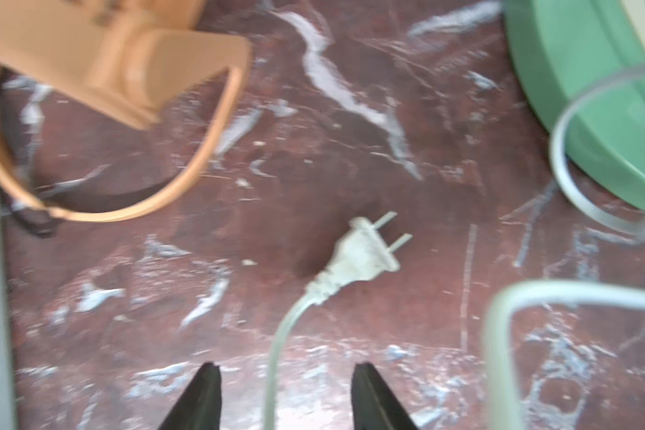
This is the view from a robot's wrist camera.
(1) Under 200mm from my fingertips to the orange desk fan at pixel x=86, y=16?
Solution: yes
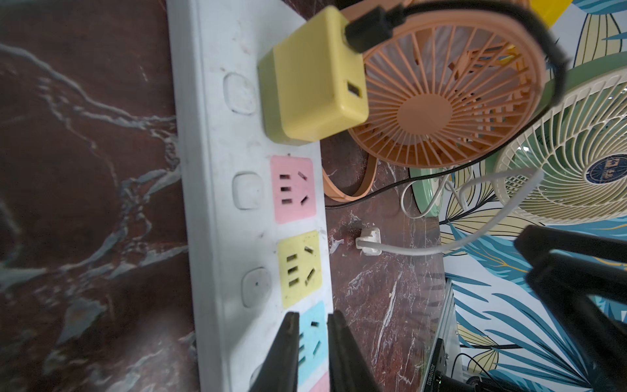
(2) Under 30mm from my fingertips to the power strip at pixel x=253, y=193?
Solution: no
